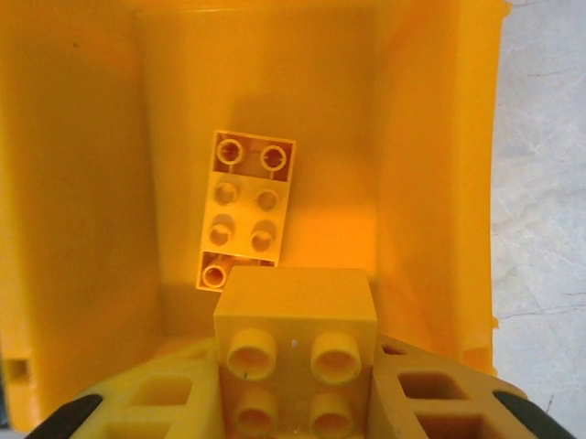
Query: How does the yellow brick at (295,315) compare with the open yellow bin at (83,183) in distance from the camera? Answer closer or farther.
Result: closer
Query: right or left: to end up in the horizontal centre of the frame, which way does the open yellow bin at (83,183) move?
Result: right
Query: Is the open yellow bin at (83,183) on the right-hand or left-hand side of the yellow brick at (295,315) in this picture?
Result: left
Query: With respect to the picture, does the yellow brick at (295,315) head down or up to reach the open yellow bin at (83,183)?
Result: up
